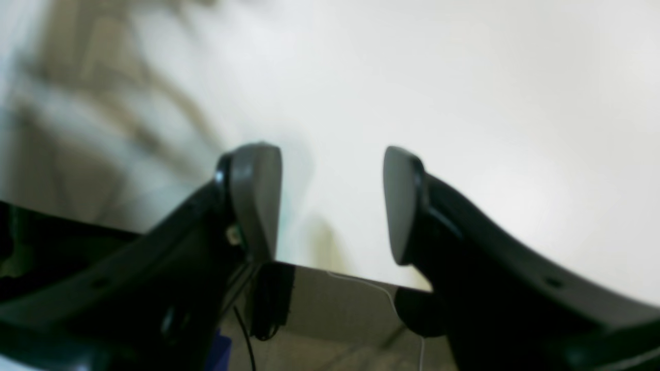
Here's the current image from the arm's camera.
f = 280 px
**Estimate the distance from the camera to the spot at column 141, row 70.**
~15.0 cm

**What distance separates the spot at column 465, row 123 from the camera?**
~15.3 cm

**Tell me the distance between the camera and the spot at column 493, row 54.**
~15.1 cm

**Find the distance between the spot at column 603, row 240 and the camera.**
~15.9 cm

